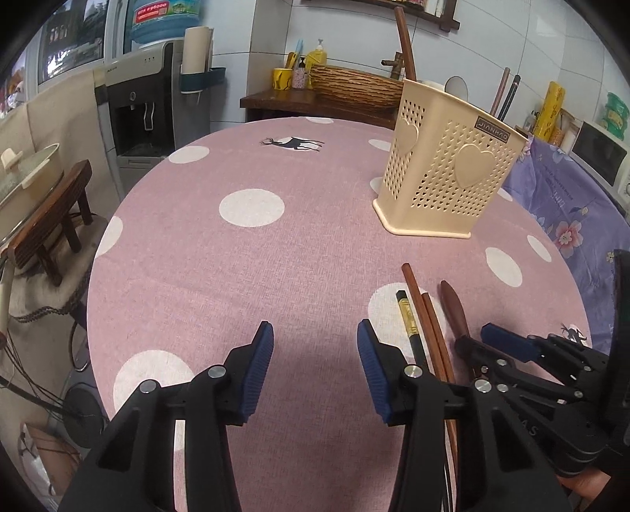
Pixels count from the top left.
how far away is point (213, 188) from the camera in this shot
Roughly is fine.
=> Approximately 0.26 meters
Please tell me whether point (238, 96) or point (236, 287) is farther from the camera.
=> Point (238, 96)
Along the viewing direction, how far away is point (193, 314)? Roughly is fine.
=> Approximately 0.15 meters
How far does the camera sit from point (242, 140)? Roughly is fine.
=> Approximately 0.37 meters
